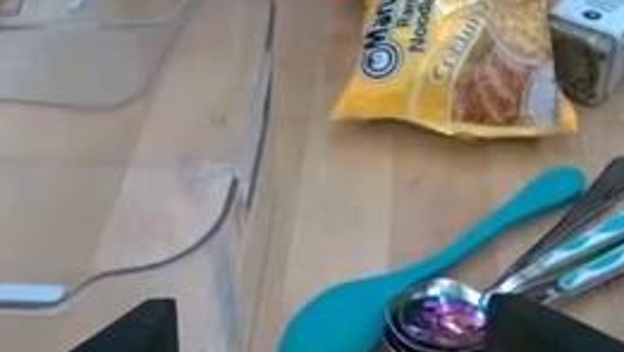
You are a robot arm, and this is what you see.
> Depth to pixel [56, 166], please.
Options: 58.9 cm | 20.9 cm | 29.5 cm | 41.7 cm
41.7 cm
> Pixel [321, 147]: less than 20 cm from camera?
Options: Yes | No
No
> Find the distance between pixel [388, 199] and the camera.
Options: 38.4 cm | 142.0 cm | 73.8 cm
38.4 cm
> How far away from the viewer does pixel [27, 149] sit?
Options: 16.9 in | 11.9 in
16.9 in
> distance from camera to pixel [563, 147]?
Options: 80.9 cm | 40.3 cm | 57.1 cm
40.3 cm
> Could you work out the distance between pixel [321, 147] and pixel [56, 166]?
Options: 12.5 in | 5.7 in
5.7 in
